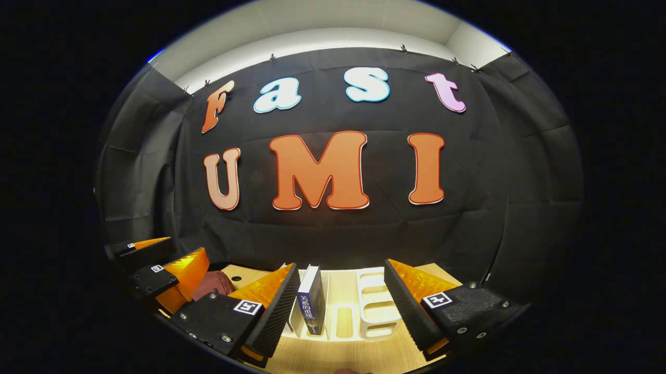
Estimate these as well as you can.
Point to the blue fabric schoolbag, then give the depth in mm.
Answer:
not in this picture
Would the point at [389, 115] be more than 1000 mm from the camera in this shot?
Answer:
no
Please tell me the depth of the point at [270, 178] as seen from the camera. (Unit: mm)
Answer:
584 mm
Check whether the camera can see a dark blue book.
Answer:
yes
